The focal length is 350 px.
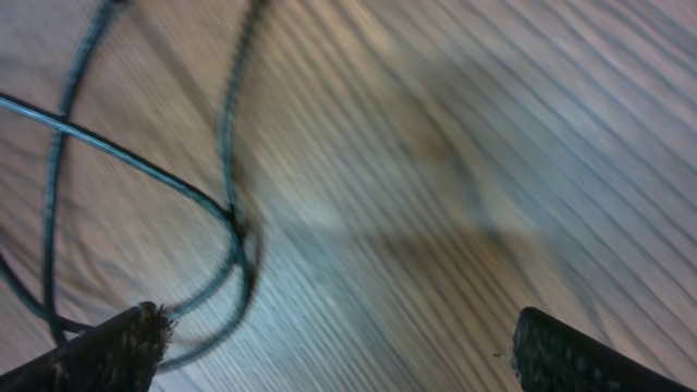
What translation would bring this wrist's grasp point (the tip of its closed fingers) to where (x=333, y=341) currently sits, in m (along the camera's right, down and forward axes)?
(-0.005, 0.029, 0.059)

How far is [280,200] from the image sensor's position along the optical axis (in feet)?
0.502

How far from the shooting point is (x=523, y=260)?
13.1cm

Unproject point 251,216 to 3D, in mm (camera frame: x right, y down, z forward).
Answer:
(-42, 10, 157)

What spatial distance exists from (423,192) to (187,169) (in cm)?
10.7

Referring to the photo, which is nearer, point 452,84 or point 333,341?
point 452,84

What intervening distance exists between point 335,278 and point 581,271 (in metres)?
0.093

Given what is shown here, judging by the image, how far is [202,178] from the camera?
0.161 meters

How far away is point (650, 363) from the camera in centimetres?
12.4

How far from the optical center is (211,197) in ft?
0.528

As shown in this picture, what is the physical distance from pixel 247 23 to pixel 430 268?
127mm

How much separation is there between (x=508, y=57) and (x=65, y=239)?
22.7 centimetres

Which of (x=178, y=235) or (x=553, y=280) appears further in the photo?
(x=178, y=235)

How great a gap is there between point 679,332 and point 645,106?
7.9 centimetres

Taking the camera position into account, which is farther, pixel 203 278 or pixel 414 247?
pixel 203 278

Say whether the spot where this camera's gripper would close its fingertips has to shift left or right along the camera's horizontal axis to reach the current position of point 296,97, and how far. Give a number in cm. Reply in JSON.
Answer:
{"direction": "left", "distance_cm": 2.0}

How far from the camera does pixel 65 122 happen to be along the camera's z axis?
0.577ft

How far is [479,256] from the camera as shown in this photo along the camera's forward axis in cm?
13.5

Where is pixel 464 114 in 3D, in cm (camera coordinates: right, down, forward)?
(4.4, -2.9, 13.1)

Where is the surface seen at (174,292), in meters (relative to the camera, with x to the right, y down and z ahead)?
(-0.083, 0.048, 0.172)

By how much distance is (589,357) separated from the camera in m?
0.067

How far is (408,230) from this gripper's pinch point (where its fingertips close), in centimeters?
5.6

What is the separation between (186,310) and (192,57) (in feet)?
0.391

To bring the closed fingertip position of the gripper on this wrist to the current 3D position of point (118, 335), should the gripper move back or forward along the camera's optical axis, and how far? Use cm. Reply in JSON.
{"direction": "back", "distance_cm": 1.8}

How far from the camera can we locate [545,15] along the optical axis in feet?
0.398
